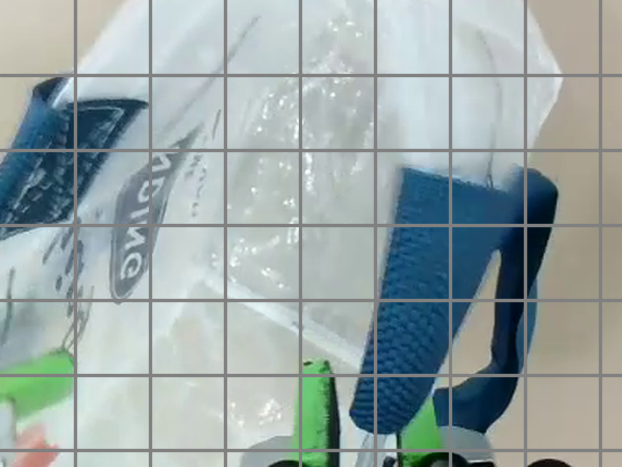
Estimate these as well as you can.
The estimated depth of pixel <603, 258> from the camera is 346 mm.
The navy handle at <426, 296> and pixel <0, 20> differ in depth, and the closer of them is the navy handle at <426, 296>.
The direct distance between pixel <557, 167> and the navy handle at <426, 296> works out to 268 mm.
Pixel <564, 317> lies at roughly 364 mm from the camera.
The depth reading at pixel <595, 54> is 312 mm.
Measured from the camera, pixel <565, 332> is 367 mm away.
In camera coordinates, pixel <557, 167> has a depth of 338 mm.
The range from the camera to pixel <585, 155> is 331 mm.
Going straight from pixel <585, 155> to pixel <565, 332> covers 118 mm.
